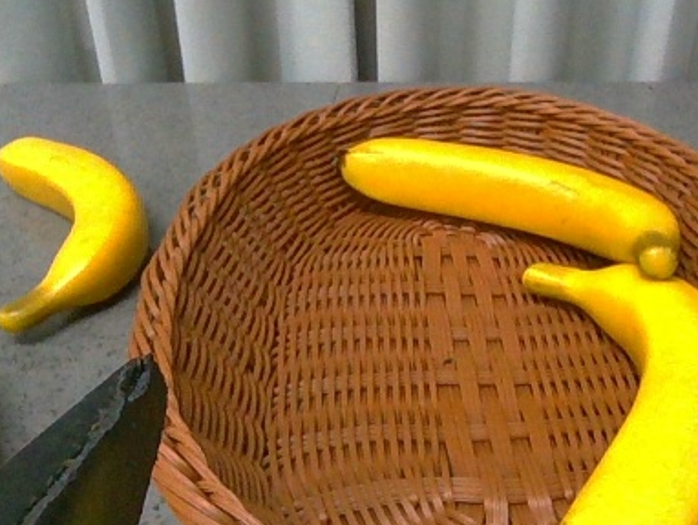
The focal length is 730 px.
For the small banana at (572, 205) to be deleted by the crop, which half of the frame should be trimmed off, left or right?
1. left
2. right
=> 2.
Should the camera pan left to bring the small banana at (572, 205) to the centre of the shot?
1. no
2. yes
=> 1.
